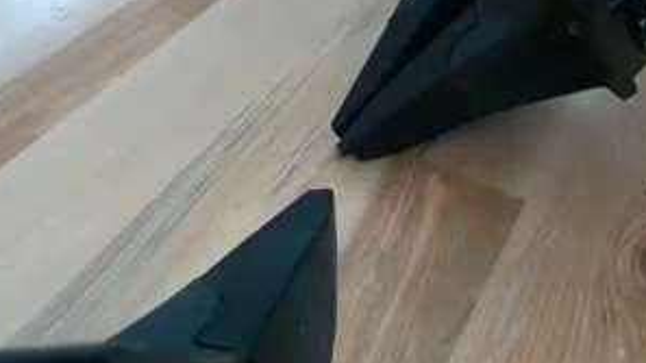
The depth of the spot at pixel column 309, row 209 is 9.8 centimeters.
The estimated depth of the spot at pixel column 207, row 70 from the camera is 23.2 centimeters.
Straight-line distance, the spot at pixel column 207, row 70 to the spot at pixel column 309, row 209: 14.4 centimeters.
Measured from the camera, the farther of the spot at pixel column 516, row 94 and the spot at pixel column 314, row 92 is the spot at pixel column 314, row 92.
